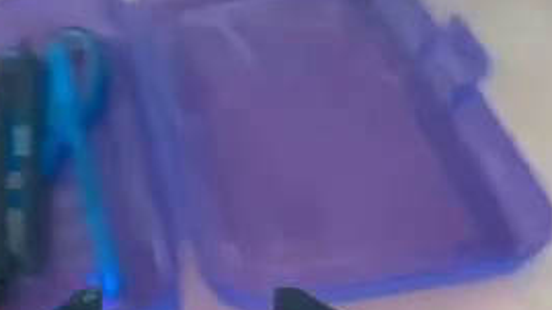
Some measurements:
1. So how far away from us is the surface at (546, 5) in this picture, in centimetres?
About 37.1 cm.
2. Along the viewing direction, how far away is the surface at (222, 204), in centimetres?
Roughly 30.3 cm from the viewpoint.
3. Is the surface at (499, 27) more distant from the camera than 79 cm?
No.
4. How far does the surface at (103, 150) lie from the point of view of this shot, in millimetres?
I'd estimate 327 mm.
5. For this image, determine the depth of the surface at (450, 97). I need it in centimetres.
I'd estimate 33.2 cm.
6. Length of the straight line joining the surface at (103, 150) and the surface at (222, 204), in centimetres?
Around 7.0 cm, point to point.
